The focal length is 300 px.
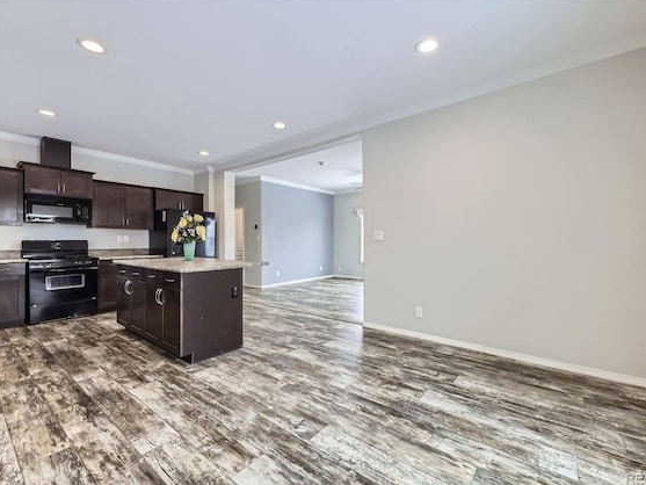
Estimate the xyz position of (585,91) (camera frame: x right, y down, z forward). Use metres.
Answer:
(2.29, -1.32, 2.57)

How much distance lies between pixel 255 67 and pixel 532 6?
7.18 ft

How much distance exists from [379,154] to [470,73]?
1.33 m

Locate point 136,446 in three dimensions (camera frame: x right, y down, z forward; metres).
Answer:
(-1.05, 1.15, 1.73)

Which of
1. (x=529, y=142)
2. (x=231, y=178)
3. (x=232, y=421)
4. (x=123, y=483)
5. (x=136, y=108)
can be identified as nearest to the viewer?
(x=123, y=483)

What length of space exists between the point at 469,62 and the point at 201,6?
2.21 metres

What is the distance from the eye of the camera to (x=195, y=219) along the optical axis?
347 cm

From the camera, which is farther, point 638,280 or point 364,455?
point 638,280

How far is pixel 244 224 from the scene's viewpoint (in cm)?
816

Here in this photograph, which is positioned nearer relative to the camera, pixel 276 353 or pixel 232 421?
pixel 232 421

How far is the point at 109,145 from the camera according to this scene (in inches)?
199

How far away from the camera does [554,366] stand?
107 inches

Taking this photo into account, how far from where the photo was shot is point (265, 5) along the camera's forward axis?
2.04 meters

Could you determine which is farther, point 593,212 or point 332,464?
point 593,212

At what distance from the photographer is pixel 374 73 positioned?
2.84 meters

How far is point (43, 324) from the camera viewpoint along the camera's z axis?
13.9 ft

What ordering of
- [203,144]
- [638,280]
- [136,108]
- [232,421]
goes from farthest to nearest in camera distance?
[203,144], [136,108], [638,280], [232,421]

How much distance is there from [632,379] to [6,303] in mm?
6873

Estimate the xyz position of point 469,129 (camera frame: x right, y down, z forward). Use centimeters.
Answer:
(157, -121, 318)

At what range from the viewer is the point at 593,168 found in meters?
2.55

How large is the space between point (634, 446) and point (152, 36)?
423cm

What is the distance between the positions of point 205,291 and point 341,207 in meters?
7.11

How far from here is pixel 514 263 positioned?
293 centimetres
